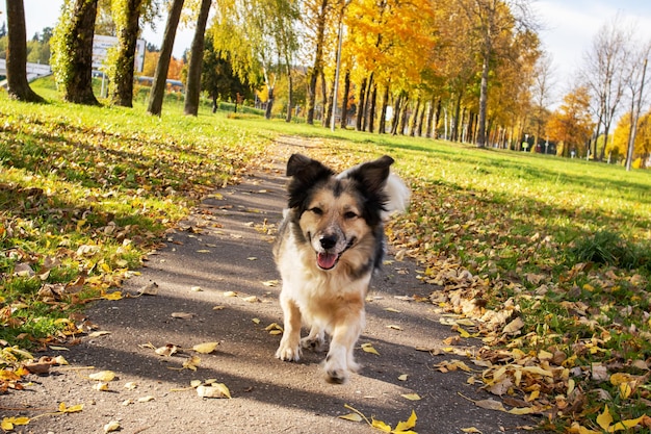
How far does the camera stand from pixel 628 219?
12680mm

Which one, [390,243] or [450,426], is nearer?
[450,426]

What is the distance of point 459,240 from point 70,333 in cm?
623

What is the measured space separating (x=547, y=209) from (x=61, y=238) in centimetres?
975

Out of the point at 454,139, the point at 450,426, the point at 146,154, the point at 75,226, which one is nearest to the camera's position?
the point at 450,426

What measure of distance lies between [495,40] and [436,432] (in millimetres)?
40376

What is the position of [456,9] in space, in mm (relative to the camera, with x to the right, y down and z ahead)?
(9776, -15501, 45406)

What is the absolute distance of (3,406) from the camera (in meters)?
3.20

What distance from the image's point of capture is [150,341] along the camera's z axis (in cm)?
447

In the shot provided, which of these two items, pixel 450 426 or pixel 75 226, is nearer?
pixel 450 426

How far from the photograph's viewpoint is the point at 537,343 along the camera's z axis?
5.32m

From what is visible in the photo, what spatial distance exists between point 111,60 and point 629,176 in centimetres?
2563

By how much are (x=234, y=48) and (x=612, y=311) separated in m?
35.8

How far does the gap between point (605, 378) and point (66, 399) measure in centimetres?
375

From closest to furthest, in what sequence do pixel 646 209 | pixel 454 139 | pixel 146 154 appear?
pixel 146 154, pixel 646 209, pixel 454 139

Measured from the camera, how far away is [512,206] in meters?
12.7

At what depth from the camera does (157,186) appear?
33.1 feet

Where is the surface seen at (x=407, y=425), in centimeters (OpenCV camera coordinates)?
(50, 127, 369)

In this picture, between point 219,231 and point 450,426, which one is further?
point 219,231

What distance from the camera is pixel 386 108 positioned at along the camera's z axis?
59.9m

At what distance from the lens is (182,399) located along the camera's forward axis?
366 cm

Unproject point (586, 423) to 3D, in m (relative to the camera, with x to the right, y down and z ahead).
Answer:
(1.70, 1.35, 3.96)

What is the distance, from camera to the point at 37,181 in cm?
789
